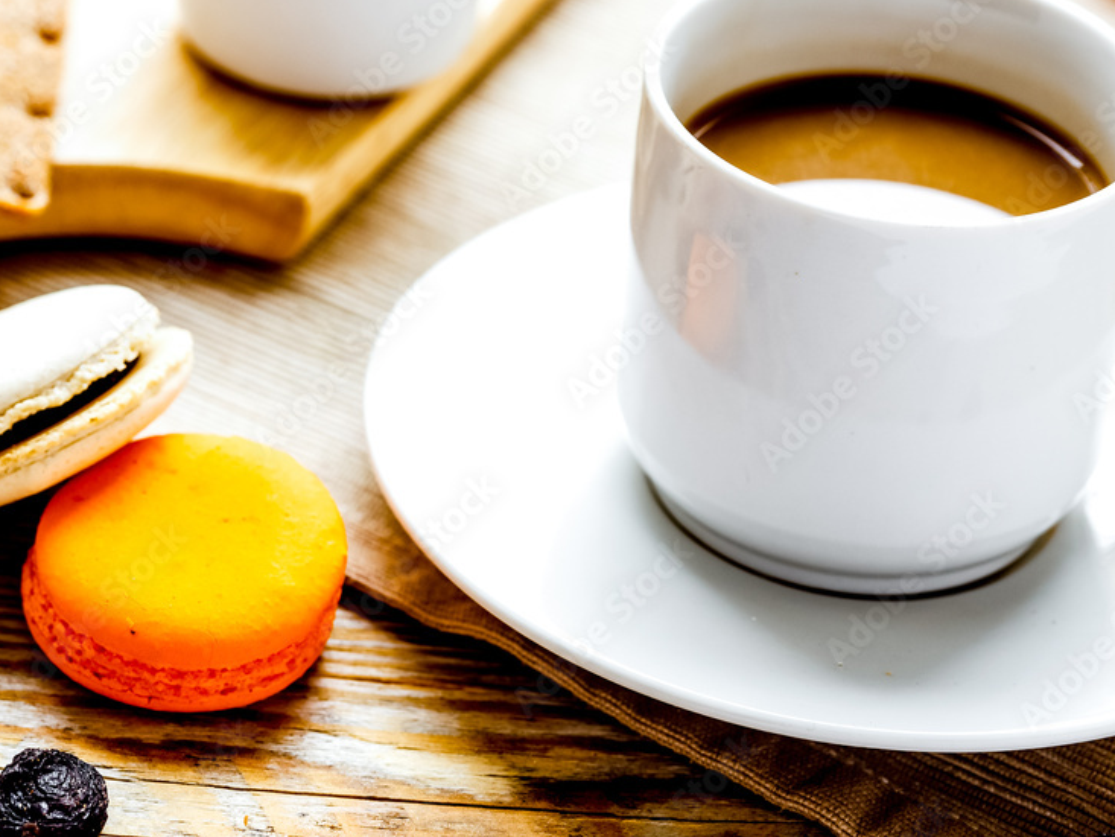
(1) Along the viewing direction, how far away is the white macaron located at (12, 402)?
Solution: 12.0 in
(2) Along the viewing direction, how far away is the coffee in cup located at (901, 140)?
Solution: 12.7 in
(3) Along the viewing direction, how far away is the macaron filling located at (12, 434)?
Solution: 12.3 in
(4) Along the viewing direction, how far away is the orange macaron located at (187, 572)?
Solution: 11.9 in
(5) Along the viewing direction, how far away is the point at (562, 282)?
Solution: 13.8 in
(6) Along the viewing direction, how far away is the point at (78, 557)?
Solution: 12.0 in
